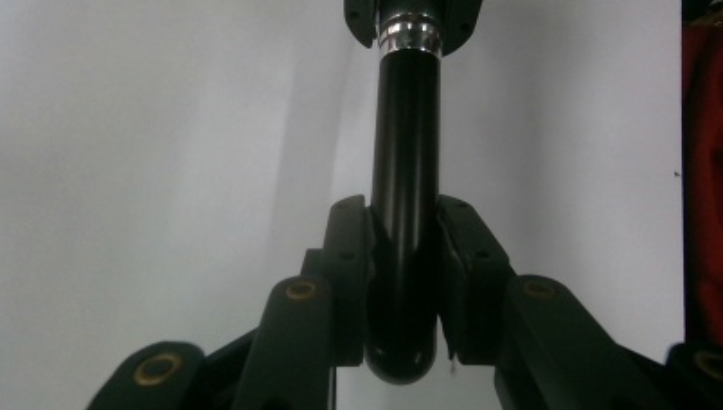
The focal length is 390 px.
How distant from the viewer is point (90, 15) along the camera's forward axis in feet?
0.52

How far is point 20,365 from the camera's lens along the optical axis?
127mm

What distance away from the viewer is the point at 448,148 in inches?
6.05

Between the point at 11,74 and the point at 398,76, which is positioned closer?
the point at 398,76

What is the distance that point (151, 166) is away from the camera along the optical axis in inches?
5.72

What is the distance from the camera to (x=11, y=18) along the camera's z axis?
0.510 feet

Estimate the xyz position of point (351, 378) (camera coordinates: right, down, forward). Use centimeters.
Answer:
(-0.3, 5.9, 13.3)

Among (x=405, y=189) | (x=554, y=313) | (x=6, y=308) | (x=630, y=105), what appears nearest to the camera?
(x=554, y=313)

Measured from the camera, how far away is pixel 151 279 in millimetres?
136

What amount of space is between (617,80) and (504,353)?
0.491 feet

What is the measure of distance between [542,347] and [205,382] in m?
0.05

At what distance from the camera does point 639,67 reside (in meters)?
0.17

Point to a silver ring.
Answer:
[410, 35]

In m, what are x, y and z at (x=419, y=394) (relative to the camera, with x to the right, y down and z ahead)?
(0.020, 0.065, 0.133)

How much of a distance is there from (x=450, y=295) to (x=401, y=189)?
2.5 cm

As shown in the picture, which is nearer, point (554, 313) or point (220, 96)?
point (554, 313)

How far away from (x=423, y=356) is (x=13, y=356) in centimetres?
13.6

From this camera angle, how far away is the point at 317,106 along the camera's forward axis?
0.15 metres
